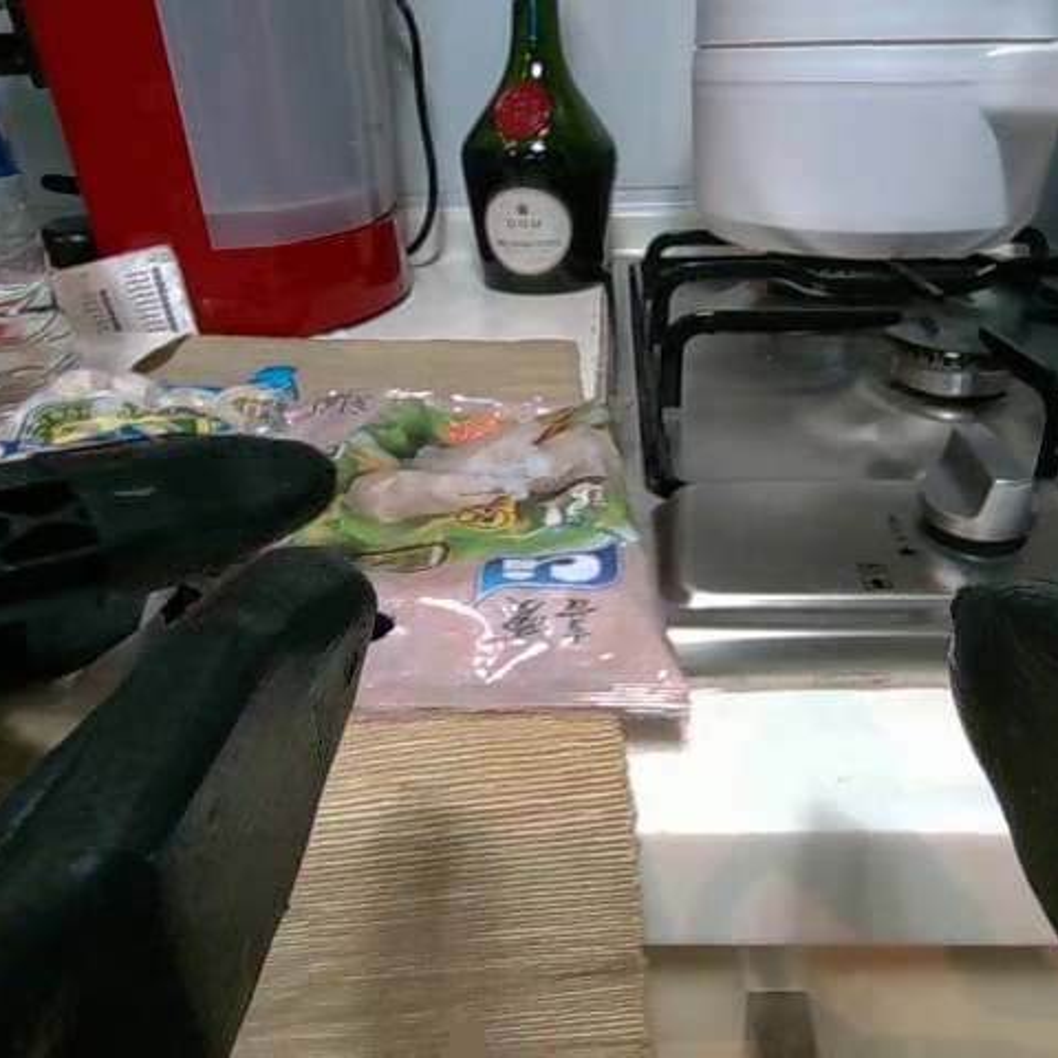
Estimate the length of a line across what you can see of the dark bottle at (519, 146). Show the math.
Actual size ≈ 9.4 cm
Endpoints: (463, 146), (613, 146)
Size in pixels = 613 − 463 = 150 px
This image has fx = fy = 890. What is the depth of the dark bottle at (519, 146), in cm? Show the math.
Depth = focal length × actual size ÷ size in pixels = 890 × 9.4 ÷ 150 = 55.8 cm
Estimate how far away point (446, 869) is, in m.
0.175
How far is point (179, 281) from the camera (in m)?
0.478
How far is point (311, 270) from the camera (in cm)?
49.4
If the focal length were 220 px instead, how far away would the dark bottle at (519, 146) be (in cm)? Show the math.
Depth = focal length × actual size ÷ size in pixels = 220 × 9.4 ÷ 150 = 13.8 cm
